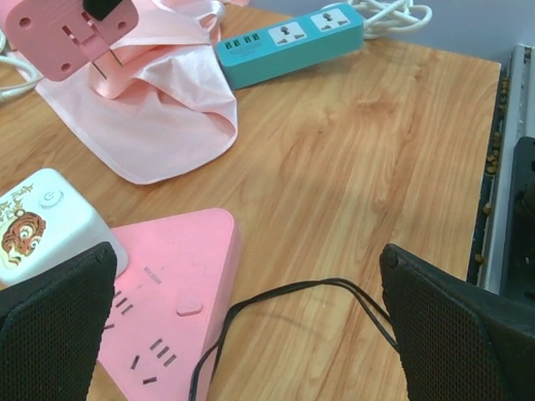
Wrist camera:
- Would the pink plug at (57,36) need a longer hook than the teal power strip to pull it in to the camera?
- no
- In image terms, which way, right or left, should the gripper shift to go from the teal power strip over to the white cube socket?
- left
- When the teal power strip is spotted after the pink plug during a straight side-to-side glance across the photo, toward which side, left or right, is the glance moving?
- right
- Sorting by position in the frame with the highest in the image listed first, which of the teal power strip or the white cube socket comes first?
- the teal power strip
